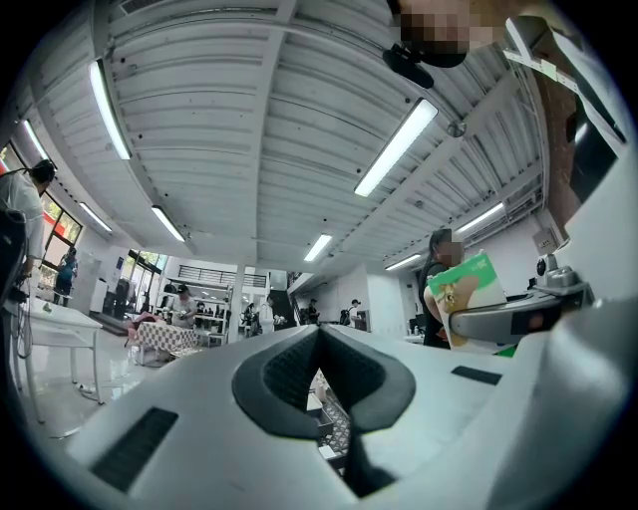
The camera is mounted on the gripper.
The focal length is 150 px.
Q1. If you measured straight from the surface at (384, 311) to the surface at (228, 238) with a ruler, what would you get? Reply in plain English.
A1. ~15.9 ft

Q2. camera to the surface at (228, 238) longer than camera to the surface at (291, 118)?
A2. Yep.

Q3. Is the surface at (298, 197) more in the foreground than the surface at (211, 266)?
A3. Yep.

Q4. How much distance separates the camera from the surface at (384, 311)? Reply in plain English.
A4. It's roughly 14.0 ft from the lens.

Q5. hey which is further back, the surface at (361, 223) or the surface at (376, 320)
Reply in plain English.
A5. The surface at (376, 320), I'd say.

